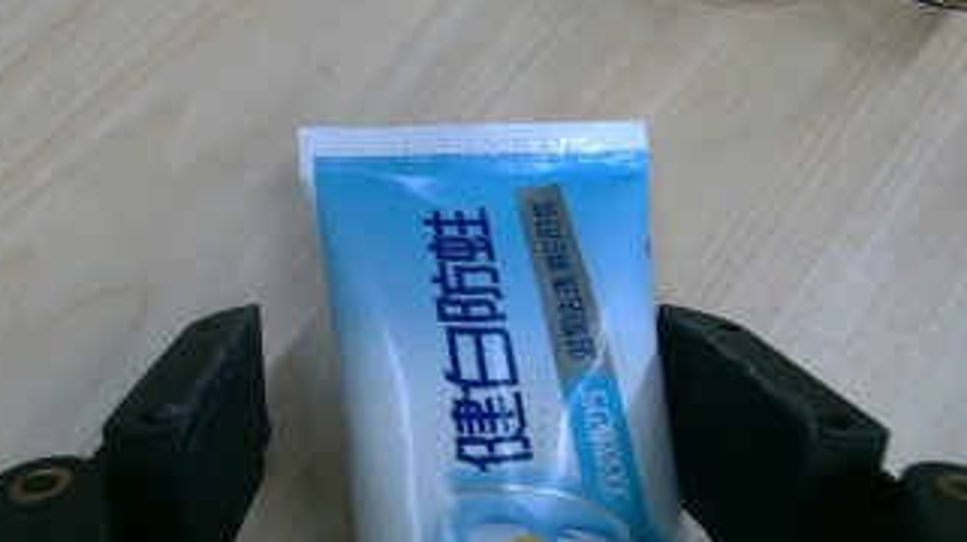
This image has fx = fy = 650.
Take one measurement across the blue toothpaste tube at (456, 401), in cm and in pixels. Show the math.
Actual size ≈ 4.2 cm
Edges: (343, 412), (658, 382)
Size in the image = √((658 − 343)² + (412 − 382)²) = 316 px
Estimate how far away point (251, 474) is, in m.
0.085
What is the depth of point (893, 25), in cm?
12.7
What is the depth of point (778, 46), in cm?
12.6
